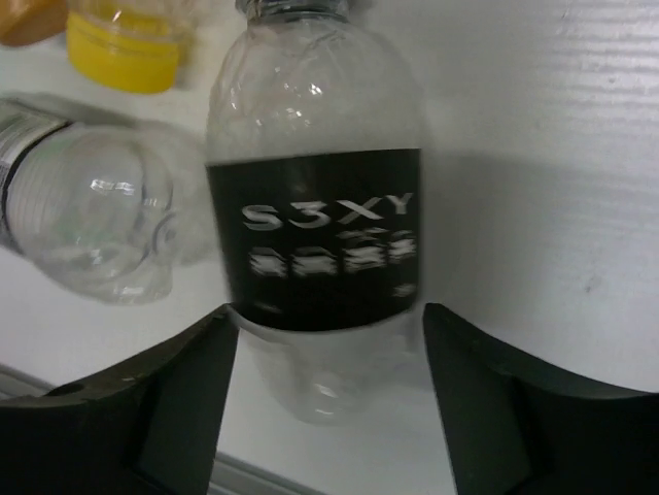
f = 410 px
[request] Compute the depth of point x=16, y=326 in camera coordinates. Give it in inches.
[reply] About 10.8 inches from the camera.
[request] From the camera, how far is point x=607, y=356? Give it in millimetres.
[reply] It's 138 millimetres away.
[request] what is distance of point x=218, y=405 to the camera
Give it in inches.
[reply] It's about 5.0 inches away.
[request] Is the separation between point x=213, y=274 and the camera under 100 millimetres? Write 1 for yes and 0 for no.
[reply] 0
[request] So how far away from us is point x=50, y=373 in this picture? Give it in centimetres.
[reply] Approximately 28.3 centimetres.
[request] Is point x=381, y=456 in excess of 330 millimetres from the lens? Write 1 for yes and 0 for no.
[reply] 0
